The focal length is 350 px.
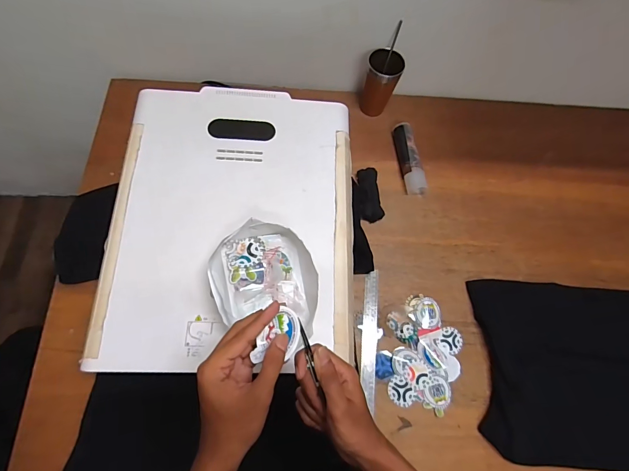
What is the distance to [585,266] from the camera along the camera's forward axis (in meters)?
0.807

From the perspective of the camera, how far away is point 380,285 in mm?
746

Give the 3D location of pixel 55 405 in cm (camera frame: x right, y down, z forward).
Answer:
(-46.0, 30.2, 61.5)

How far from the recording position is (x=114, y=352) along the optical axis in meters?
0.509

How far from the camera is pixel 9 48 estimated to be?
129.8cm

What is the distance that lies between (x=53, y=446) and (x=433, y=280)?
2.569ft

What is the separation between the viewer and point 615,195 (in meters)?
0.892

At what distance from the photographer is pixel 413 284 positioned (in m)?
0.762

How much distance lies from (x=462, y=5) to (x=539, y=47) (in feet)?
0.735

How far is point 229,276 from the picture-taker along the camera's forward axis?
0.540 m

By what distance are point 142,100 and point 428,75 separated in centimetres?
80.4

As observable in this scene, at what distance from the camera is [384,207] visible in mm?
792

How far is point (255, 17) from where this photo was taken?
0.915m

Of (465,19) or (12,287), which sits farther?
(12,287)

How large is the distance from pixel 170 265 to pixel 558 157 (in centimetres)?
98.2

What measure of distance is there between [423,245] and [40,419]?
31.85 inches

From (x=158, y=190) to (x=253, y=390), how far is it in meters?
0.401

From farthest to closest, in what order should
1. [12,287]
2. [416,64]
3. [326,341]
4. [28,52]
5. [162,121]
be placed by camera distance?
[12,287] → [28,52] → [416,64] → [162,121] → [326,341]

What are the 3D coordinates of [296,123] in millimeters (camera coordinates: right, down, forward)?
(-34, -212, 655)

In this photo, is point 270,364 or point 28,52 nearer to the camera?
point 270,364

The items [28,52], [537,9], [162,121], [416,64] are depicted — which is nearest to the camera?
[162,121]

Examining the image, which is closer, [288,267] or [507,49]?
[288,267]

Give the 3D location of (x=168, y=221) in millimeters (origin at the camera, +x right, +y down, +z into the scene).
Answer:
(-242, -24, 575)
